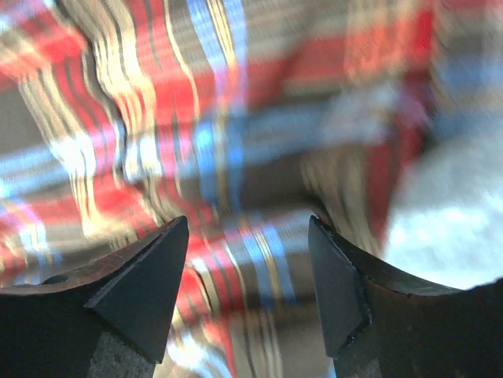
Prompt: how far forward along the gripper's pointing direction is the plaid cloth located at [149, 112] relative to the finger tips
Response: roughly 44 millimeters

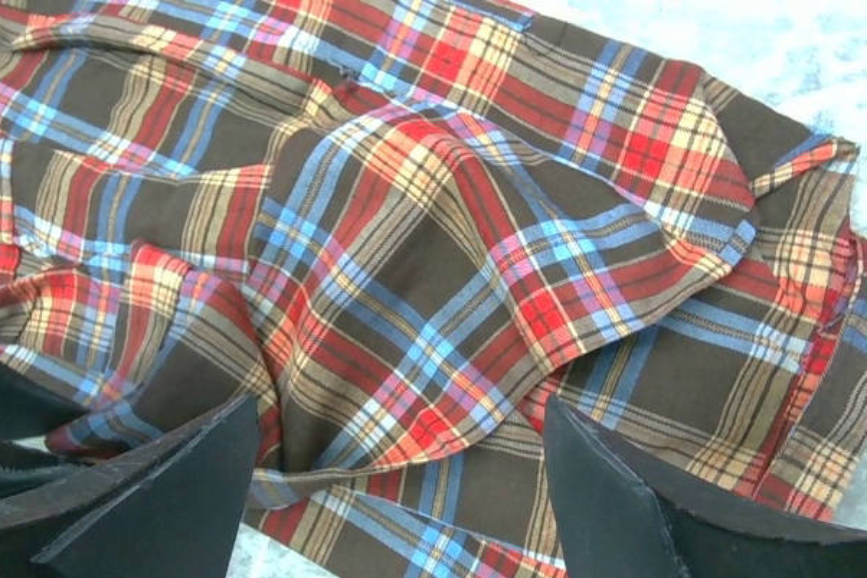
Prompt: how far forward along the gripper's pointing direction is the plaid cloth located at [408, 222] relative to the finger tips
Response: roughly 144 millimeters

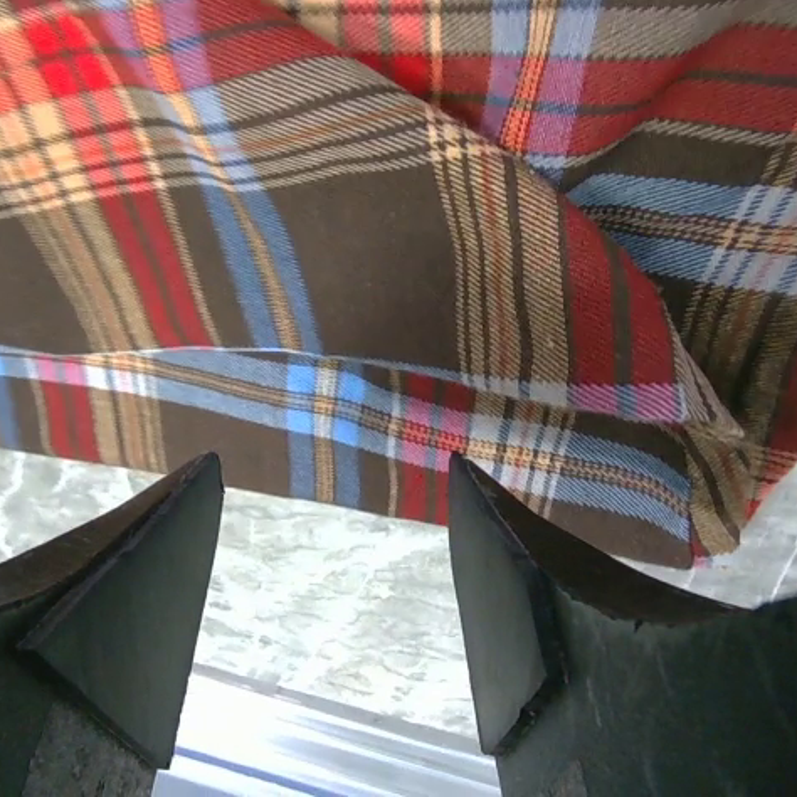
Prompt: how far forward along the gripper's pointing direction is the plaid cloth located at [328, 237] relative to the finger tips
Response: roughly 39 millimeters

